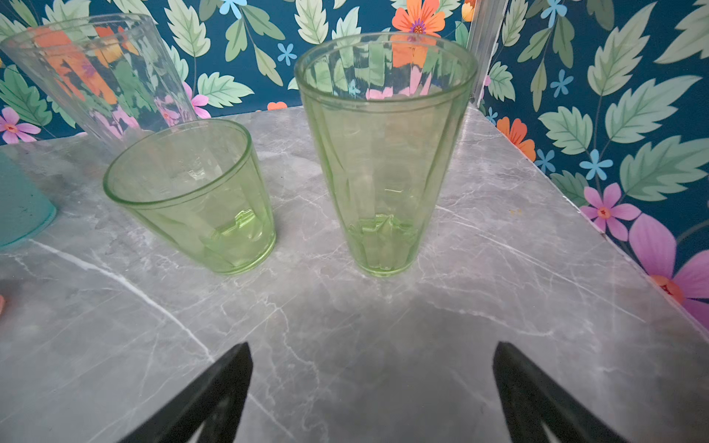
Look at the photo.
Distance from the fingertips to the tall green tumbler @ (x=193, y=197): 12 cm.
